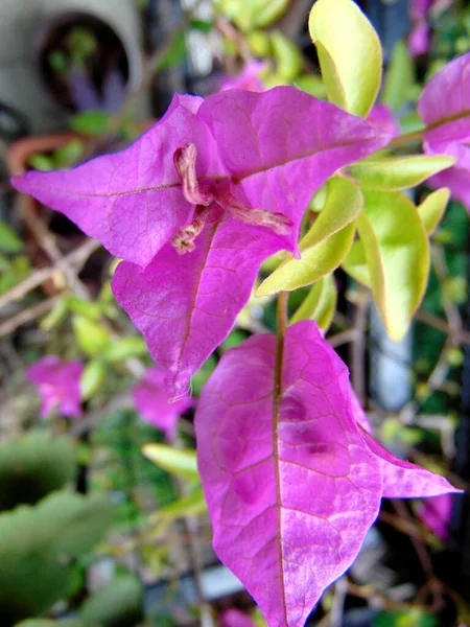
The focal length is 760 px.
check: width of the blurred plant pot located at 86,62 < 200 mm?
Yes
